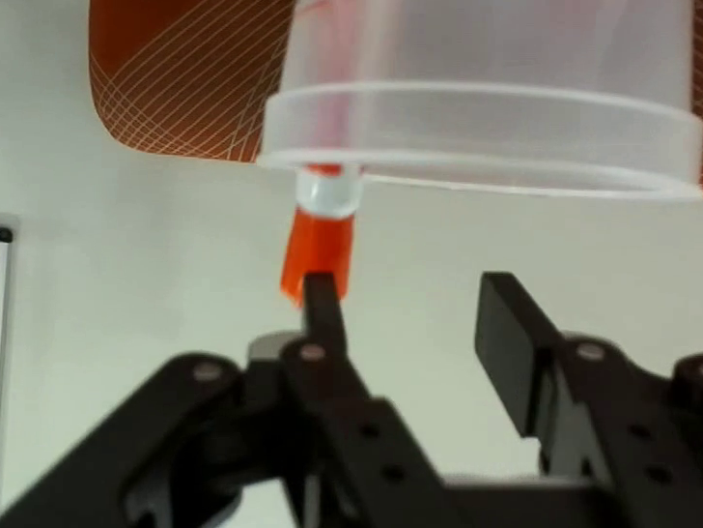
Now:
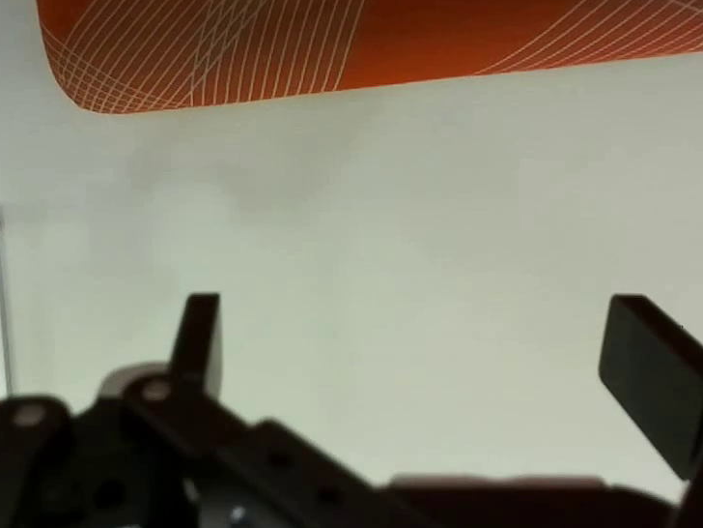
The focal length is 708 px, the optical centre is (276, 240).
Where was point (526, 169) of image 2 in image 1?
[548, 272]
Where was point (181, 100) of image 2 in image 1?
[218, 153]
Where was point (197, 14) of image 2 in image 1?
[250, 77]
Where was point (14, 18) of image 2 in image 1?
[62, 35]
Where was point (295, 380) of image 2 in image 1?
hidden
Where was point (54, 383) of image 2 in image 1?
[44, 401]
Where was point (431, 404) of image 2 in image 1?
hidden
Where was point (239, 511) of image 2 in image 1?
on the gripper
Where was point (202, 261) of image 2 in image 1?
[211, 307]
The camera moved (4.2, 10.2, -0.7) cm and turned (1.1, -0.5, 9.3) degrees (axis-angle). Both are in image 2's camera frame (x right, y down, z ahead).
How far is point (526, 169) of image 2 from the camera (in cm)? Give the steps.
Same point in image 1: (548, 272)
Lens distortion: small
With the camera's turn undone = (548, 272) rotated by (-1.1, 0.5, -9.3) degrees = (558, 241)
Disparity in y = 241 − 169 = 72 px
Pixels from centre = 241 − 240 = 1 px
Depth = (focal length × move down − pixels from centre × move ahead) ÷ disparity = (708 × 10.2 − 1 × (-0.7)) ÷ 72 = (7221.6 − (-0.7)) ÷ 72 = 7222.3 ÷ 72 = 100.3 cm
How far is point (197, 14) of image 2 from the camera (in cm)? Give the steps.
Same point in image 1: (250, 77)
Lens distortion: small
With the camera's turn undone = (250, 77) rotated by (-1.1, 0.5, -9.3) degrees = (231, 97)
Disparity in y = 97 − 14 = 83 px
Pixels from centre = 97 − 240 = -143 px
Depth = (focal length × move down − pixels from centre × move ahead) ÷ disparity = (708 × 10.2 − (-143) × (-0.7)) ÷ 83 = (7221.6 − 100.1) ÷ 83 = 7121.5 ÷ 83 = 85.8 cm
